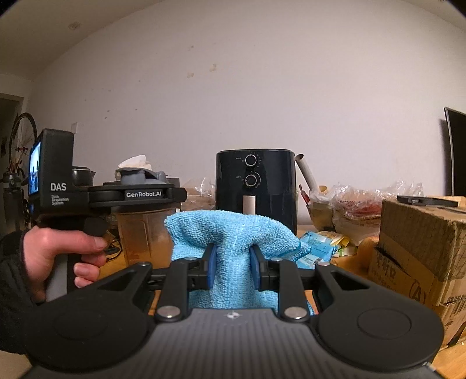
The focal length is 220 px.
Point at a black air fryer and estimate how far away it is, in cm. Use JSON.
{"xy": [254, 182], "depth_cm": 61.3}
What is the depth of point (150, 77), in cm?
117.4
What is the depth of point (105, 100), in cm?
126.7
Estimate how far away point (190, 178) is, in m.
1.160
